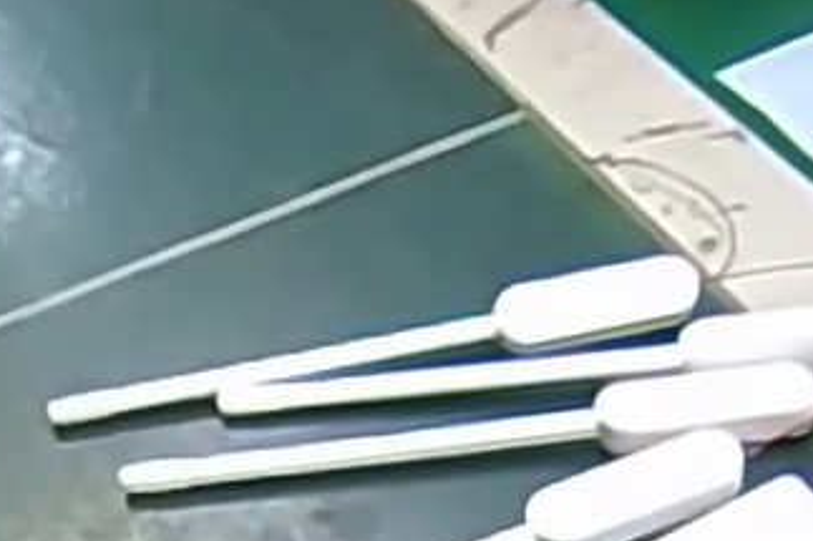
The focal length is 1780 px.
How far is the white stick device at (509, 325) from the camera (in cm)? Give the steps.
Edge pixels: (45, 413), (702, 285)
Real size ≈ 14.8 cm
Apparent size = √((702 − 45)² + (413 − 285)²) = 669 px
Distance from the camera = focal length × real size / apparent size = 1780 × 14.8 / 669 = 39.4 cm
